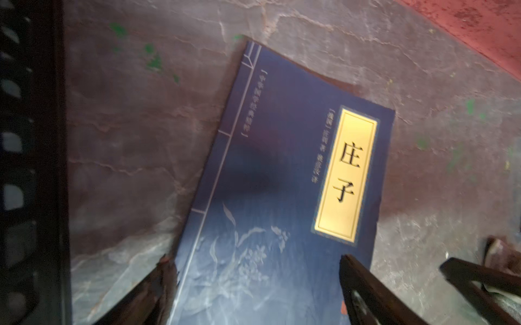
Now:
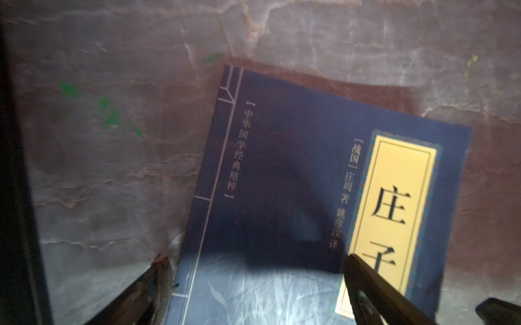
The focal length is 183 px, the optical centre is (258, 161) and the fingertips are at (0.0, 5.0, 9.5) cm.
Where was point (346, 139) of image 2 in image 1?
[324, 108]
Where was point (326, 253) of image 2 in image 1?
[309, 185]
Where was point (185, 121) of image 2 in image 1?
[214, 78]
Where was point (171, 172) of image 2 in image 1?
[200, 116]
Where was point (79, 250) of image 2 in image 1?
[108, 172]
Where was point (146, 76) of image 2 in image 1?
[187, 37]
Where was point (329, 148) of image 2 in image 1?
[314, 115]
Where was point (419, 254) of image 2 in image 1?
[367, 187]
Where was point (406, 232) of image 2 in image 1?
[360, 173]
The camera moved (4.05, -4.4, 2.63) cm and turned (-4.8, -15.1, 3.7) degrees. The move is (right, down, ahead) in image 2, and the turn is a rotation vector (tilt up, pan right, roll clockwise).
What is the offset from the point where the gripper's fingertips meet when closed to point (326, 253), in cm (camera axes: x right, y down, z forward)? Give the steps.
In image 1: (309, 185)
Lens distortion: small
With the camera's turn undone = (309, 185) rotated by (4.8, 15.1, -3.7) degrees = (367, 166)
Disparity in y = 166 - 253 = -87 px
Pixels from centre = 166 - 161 = 5 px
Depth = (focal length * move down - pixels from centre * move ahead) / disparity = (183 * (-4.4) - 5 * 2.63) / (-87) = (-805.2 - 13.15) / (-87) = -818.35 / (-87) = 9.4 cm
Right of the camera ≈ 3.5 cm
Down from the camera ≈ 4.4 cm
From the fingertips = (right, down, depth) - fingertips = (3.5, 4.4, 9.4) - (0.0, 5.0, 9.5) = (3.5, -0.6, -0.1) cm
Would the fingertips close on that exact spot? maybe
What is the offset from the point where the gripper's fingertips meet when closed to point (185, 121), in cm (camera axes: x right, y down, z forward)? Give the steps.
In image 1: (214, 78)
Lens distortion: small
With the camera's turn undone = (214, 78) rotated by (4.8, 15.1, -3.7) degrees = (256, 63)
Disparity in x = 256 - 185 = 71 px
Pixels from centre = 256 - 258 = -2 px
Depth = (focal length * move right - pixels from centre * move ahead) / disparity = (183 * 4.05 - (-2) * 2.63) / 71 = (741.15 - (-5.26)) / 71 = 746.41 / 71 = 10.5 cm
Right of the camera ≈ -4.2 cm
Down from the camera ≈ -2.1 cm
From the fingertips = (right, down, depth) - fingertips = (-4.2, -2.1, 10.5) - (0.0, 5.0, 9.5) = (-4.2, -7.1, 1.0) cm
Would the fingertips close on that exact spot? no
